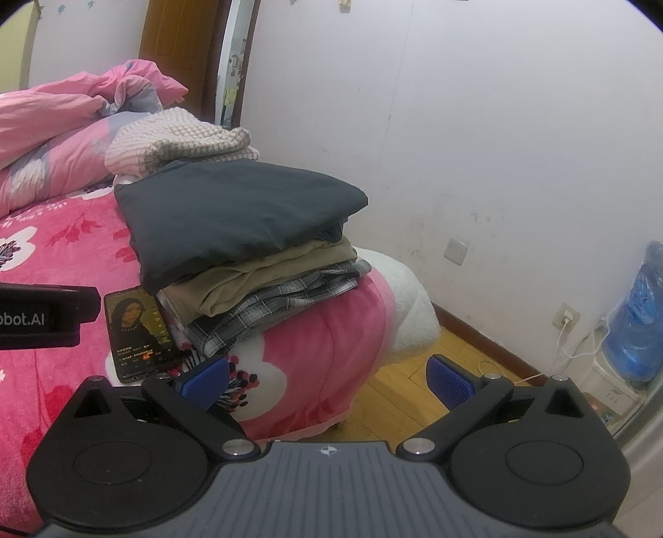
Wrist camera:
### Which is at less depth: point (562, 251) or point (134, 215)? Reply in plain English.
Point (134, 215) is in front.

### I want to know how far point (430, 71) is from the camera. Give it in centimeters. Reply in plain English.
Somewhere near 111.0 centimeters.

### Could you check if point (447, 36) is closer to the camera than 40 centimeters? Write 1 for yes and 0 for no.
0

### From the camera, how far is point (208, 83)? Give it in centimeters. Reply in plain English.
I'd say 199.0 centimeters.

